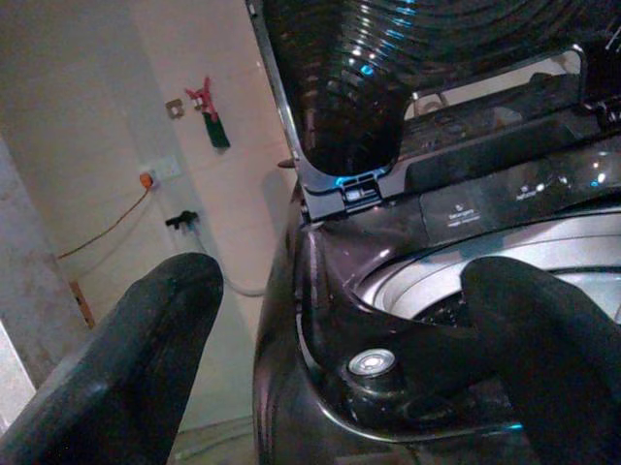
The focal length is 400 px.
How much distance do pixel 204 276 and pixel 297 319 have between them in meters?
0.155

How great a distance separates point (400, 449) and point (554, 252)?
1.848ft

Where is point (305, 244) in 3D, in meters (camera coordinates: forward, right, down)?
(0.406, -0.007, 0.013)

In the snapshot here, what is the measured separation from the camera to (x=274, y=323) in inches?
9.46

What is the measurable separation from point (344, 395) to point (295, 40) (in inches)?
17.52

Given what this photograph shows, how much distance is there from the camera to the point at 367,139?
500 mm

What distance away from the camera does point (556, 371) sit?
7.0cm

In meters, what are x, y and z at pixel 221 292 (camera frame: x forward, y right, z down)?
(0.102, -0.023, 0.015)

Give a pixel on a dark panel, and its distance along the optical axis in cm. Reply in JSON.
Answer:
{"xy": [514, 195], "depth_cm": 53.4}

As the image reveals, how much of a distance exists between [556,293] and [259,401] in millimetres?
156

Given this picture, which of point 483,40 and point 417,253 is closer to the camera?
point 483,40

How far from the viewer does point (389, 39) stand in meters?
0.463

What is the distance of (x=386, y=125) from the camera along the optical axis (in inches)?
19.29

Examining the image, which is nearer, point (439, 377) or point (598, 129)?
point (439, 377)

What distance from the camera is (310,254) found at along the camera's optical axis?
38.4cm

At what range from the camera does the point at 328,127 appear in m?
0.497

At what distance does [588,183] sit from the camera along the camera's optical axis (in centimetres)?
52.4

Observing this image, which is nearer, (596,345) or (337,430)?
(596,345)
